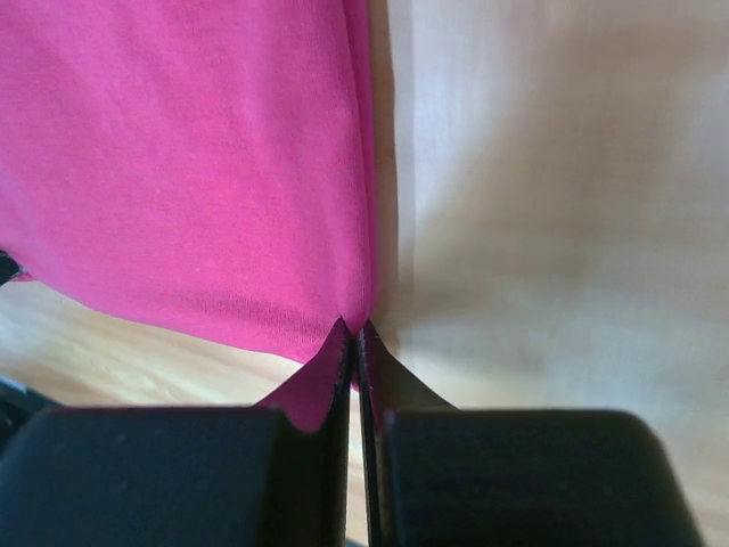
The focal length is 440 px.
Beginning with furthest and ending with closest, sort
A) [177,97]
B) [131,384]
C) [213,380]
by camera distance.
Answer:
[131,384] → [213,380] → [177,97]

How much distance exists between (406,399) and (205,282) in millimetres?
108

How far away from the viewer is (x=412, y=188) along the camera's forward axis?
0.114 metres

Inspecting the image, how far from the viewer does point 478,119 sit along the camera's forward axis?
0.320 ft

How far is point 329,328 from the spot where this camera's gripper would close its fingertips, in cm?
1.0

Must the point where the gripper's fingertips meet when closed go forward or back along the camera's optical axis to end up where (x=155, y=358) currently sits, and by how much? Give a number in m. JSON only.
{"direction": "forward", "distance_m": 0.089}

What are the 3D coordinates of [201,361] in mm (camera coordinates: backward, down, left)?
(-216, 44, 78)

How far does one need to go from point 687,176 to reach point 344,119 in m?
0.074

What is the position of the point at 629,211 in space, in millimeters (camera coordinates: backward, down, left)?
(-94, -13, -58)

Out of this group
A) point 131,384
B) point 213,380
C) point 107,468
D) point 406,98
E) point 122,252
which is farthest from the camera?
point 131,384

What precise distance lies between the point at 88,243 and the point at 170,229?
0.179 ft

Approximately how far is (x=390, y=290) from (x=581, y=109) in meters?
0.071

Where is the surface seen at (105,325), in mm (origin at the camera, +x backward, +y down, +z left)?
(-244, 30, 142)

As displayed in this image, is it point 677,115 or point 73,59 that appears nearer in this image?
point 677,115

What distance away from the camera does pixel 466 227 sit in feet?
0.371

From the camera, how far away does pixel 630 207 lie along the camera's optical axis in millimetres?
93

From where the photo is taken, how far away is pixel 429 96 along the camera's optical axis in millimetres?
100

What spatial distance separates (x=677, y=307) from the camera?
3.93 inches

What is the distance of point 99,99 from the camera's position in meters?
0.140

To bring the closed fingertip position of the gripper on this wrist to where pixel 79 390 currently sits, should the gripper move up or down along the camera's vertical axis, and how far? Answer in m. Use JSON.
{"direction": "down", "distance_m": 0.069}

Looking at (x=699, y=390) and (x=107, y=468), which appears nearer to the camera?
(x=107, y=468)

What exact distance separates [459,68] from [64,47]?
123 millimetres

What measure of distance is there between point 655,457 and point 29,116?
0.670ft

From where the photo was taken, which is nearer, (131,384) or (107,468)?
(107,468)

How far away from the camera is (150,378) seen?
256mm

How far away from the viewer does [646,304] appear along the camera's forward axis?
10.3 cm

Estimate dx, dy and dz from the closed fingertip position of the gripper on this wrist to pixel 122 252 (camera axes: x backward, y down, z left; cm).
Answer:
(-2.9, -2.8, 9.5)
